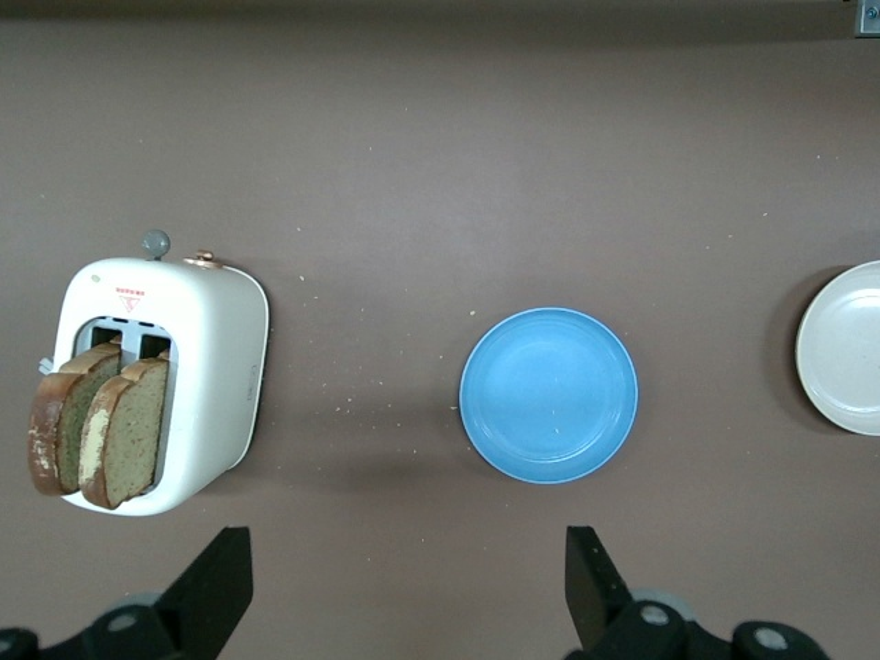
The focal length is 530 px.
lateral correction for the slice @ (65, 392)	left
jaw alignment to the toaster @ (200, 310)	195 millimeters left; 59 millimeters up
axial distance tip to the toaster @ (200, 310)	287 millimeters
